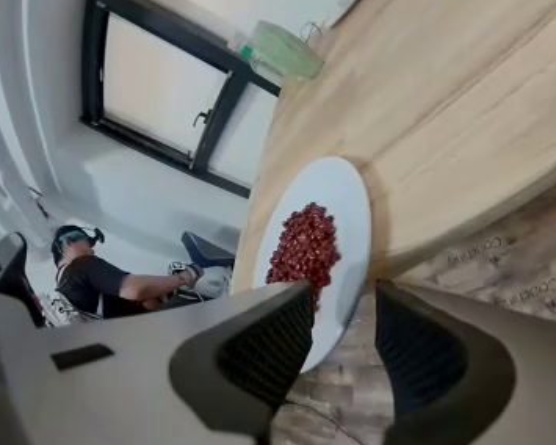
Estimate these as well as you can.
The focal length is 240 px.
Q1. For this image, determine the depth of the spot at column 213, row 75.
1. 176.0 cm
2. 105.2 cm
3. 37.6 cm
4. 62.9 cm
A1. 2. 105.2 cm

Q2. How far off is the spot at column 174, row 191 from whoever took this picture?
1. 166.6 cm
2. 256.5 cm
A2. 1. 166.6 cm

Q3. am i right that the spot at column 461, row 71 is further from camera than the spot at column 414, row 50
1. No
2. Yes
A3. 1. No

Q4. Compute the depth of the spot at column 537, row 41 in camera coordinates.
1. 6.6 cm
2. 4.1 cm
A4. 2. 4.1 cm

Q5. i need the depth for the spot at column 544, row 231
1. 19.8 cm
2. 9.3 cm
3. 4.4 cm
4. 42.2 cm
A5. 4. 42.2 cm

Q6. Camera-to-spot at column 376, row 249 range?
1. 11.5 cm
2. 8.1 cm
A6. 1. 11.5 cm

Q7. How far from the spot at column 414, row 50 is the spot at column 213, row 75?
1. 219.7 cm
2. 117.9 cm
A7. 2. 117.9 cm

